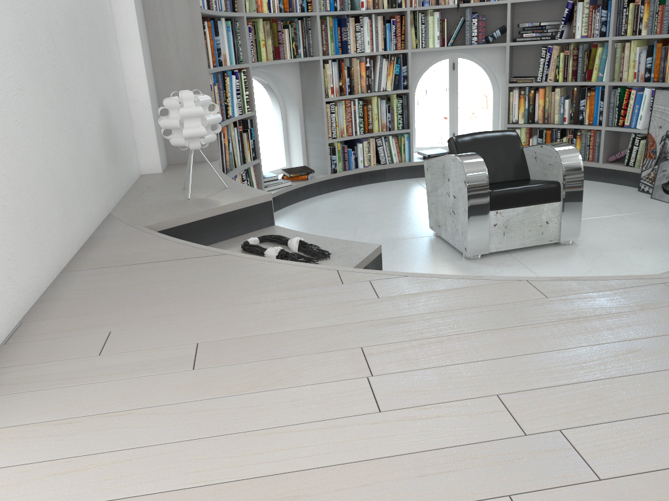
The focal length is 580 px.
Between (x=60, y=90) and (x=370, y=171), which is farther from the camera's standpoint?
(x=370, y=171)

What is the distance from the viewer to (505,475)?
38.0 inches

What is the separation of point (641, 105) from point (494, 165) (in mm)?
1819

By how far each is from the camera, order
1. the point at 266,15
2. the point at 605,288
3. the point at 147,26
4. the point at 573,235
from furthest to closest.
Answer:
the point at 266,15, the point at 573,235, the point at 147,26, the point at 605,288

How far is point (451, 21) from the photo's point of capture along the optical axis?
19.1ft

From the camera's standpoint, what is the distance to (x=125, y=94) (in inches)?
134

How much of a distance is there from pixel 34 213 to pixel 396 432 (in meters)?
1.41

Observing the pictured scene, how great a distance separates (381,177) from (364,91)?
0.88 m

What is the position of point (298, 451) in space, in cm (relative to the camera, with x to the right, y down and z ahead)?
(-7, 40, 106)

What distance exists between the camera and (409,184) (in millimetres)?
5756

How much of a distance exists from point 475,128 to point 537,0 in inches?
1063

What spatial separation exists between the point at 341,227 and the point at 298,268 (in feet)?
8.79

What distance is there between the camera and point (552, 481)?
3.11ft

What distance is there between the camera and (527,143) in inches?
227

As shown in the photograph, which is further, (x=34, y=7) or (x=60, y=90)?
(x=60, y=90)

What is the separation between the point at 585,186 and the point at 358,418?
4.74m

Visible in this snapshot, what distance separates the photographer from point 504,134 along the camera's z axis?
417 centimetres

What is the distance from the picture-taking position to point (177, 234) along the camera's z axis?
104 inches

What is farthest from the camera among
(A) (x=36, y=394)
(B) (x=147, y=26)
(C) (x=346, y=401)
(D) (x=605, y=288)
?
(B) (x=147, y=26)

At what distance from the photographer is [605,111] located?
204 inches

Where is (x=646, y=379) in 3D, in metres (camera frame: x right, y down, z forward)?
(0.65, 0.30, 1.20)

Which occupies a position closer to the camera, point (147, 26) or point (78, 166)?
point (78, 166)

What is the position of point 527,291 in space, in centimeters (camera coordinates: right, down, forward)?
(54, 17, 163)
